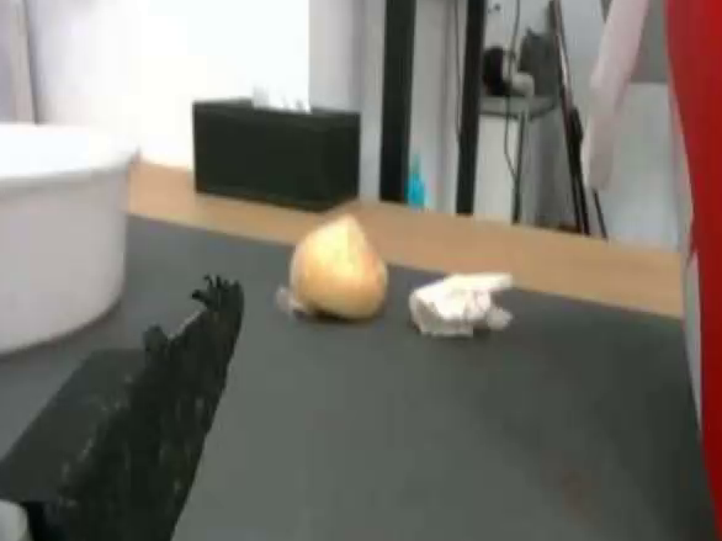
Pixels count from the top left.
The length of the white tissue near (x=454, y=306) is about 6.8 cm.
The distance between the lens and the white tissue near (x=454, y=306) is 47.5 cm.
